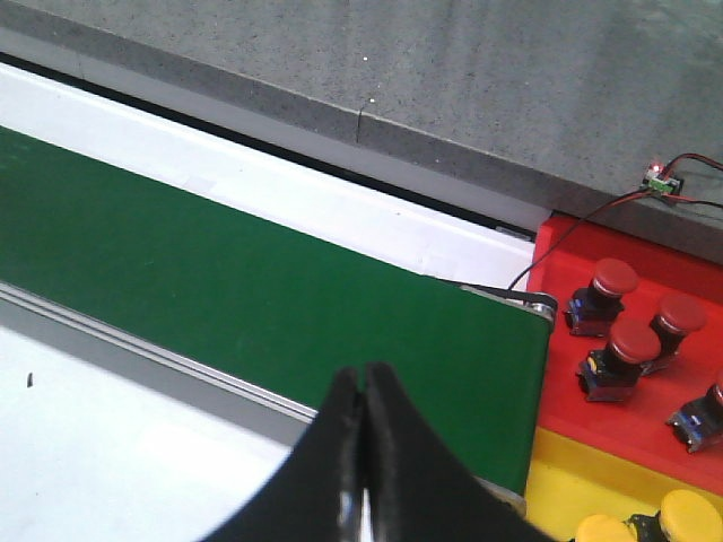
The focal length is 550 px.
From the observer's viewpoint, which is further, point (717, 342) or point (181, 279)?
point (717, 342)

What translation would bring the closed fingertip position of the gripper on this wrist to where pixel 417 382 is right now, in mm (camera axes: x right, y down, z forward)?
(40, 56, 280)

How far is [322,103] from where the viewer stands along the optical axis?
574mm

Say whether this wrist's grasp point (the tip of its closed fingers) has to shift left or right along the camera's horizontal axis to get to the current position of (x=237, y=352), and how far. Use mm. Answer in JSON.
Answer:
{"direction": "left", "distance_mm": 88}

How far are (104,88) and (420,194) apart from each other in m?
0.413

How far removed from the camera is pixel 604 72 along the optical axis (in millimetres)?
694

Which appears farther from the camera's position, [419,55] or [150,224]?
[419,55]

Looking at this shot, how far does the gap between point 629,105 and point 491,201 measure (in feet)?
0.688

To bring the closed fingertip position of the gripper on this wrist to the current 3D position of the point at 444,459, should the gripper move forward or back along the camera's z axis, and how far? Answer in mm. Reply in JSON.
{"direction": "back", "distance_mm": 38}

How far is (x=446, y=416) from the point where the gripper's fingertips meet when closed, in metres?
0.282

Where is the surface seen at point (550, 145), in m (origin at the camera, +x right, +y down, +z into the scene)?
(0.197, -0.116, 0.571)

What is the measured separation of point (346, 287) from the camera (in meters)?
0.446

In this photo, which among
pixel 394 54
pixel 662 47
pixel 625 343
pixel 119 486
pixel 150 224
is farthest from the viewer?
pixel 662 47

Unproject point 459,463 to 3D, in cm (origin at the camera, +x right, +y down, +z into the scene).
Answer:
(1.4, 2.8, 7.8)

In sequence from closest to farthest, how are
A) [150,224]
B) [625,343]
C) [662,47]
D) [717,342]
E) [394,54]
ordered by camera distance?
1. [625,343]
2. [150,224]
3. [717,342]
4. [394,54]
5. [662,47]

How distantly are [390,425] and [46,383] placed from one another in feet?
1.415

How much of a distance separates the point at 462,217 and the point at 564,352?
0.618ft

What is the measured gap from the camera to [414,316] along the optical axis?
0.434 metres

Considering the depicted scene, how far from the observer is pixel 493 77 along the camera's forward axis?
65.1cm

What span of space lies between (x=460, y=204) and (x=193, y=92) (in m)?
0.325

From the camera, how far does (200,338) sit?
398 mm

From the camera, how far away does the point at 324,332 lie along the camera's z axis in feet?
1.360

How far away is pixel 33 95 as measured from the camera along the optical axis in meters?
0.681

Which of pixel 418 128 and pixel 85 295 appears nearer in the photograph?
pixel 85 295

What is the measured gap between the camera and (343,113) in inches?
22.52

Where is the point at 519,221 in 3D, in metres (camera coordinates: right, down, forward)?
(0.175, -0.040, 0.605)

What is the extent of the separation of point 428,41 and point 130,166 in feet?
1.262
